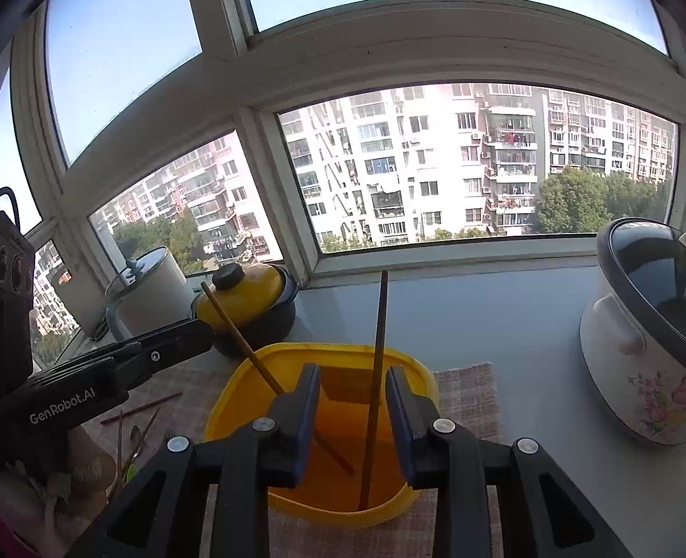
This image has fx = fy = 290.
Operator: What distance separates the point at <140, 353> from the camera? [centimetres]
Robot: I'd say 10.6 centimetres.
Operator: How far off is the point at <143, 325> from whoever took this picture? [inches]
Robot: That's 17.0 inches.
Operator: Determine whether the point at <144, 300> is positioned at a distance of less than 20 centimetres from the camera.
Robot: no
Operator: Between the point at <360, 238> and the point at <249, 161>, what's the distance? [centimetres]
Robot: 24.3 centimetres
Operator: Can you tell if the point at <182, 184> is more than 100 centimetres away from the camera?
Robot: no
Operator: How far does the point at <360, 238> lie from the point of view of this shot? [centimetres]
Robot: 52.7 centimetres or so.
